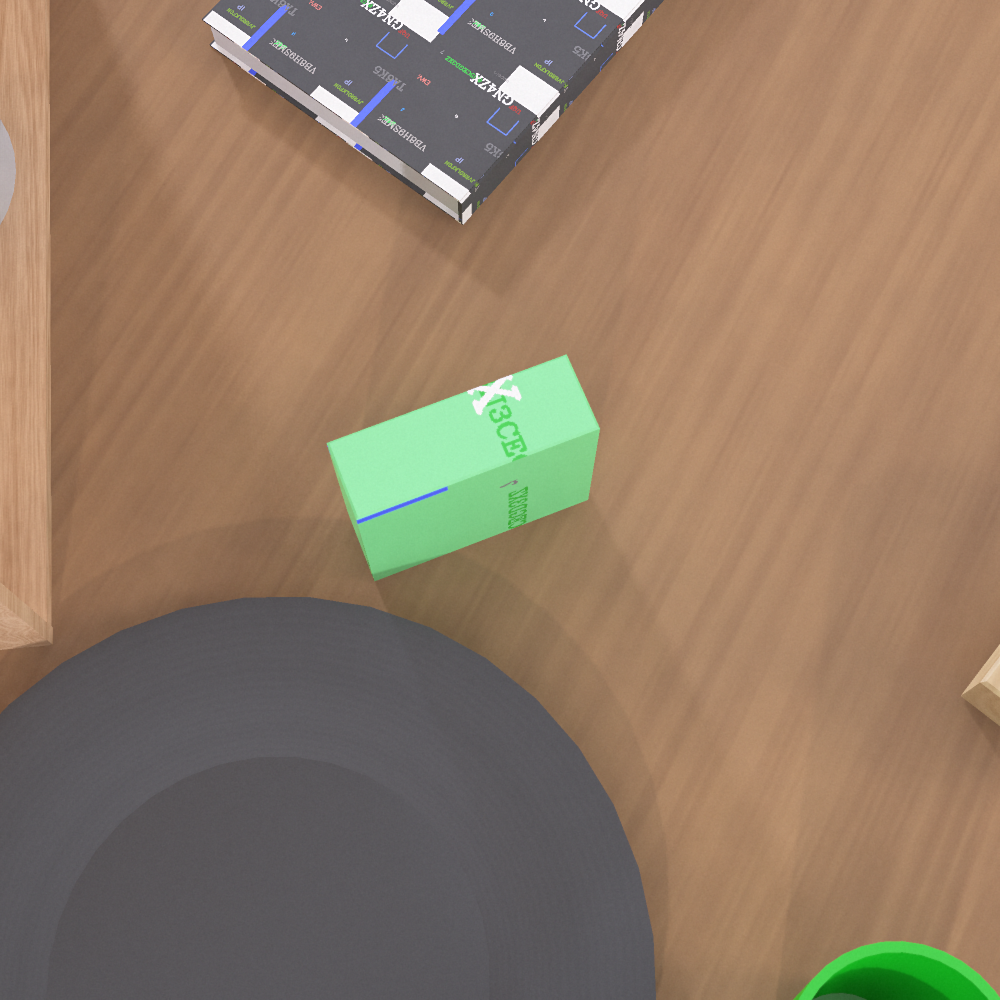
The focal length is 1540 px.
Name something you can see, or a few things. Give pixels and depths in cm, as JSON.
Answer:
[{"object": "box", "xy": [468, 466], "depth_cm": 49.4}]

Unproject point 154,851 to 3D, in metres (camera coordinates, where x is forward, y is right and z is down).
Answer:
(0.524, -0.118, 0.120)

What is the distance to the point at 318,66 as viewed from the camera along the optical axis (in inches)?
23.89

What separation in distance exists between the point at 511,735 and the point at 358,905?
77 mm

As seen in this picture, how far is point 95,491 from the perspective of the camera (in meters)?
0.570

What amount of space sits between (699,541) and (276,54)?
0.836 feet

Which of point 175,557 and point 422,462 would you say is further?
point 175,557

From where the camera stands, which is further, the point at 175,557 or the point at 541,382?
the point at 175,557

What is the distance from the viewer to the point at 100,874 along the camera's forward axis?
1.712ft

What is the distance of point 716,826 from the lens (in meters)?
0.531

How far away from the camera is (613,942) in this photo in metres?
0.504

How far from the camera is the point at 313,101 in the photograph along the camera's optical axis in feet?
2.004

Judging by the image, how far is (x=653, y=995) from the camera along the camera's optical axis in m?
0.497

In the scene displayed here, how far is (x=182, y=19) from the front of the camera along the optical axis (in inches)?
25.00

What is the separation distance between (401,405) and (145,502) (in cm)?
10.1

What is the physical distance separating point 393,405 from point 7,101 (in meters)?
0.203

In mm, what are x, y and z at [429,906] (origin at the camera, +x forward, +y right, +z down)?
(518, -24, 137)

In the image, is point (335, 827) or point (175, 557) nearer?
point (335, 827)
